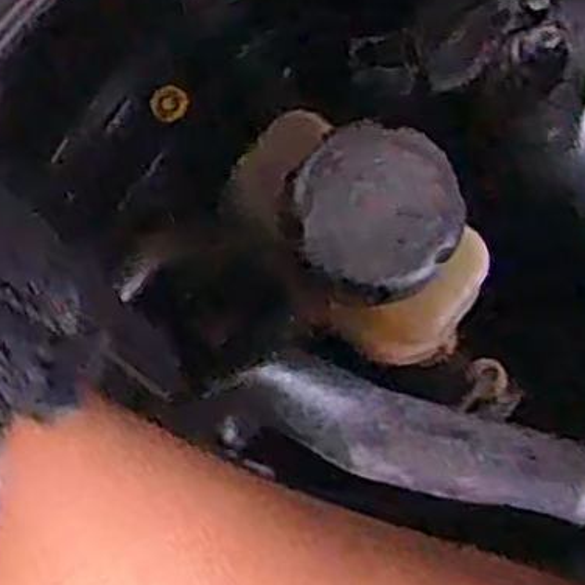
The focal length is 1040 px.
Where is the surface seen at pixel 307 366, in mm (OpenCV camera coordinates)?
(5, 26, 367)

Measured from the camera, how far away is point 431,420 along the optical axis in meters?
0.34

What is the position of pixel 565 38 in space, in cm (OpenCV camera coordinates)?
(11.0, -10.3, 42.9)

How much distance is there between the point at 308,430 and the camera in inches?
13.64

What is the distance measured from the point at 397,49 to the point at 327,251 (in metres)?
0.12

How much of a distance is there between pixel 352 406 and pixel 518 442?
0.179ft

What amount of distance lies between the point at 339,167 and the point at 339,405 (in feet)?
0.29

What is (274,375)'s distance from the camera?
363mm

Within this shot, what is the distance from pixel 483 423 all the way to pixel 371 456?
0.129 ft

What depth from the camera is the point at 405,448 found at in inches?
13.42

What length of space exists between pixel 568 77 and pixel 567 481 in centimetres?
17.2

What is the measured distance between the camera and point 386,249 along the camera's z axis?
0.37m

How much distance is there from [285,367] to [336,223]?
5.5cm

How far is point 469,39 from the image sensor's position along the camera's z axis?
0.44m

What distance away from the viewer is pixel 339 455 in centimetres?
34.5

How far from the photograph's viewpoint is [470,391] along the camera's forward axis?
1.426ft

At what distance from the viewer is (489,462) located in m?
0.34

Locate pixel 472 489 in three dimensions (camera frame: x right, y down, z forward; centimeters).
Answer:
(5.6, 6.2, 33.8)
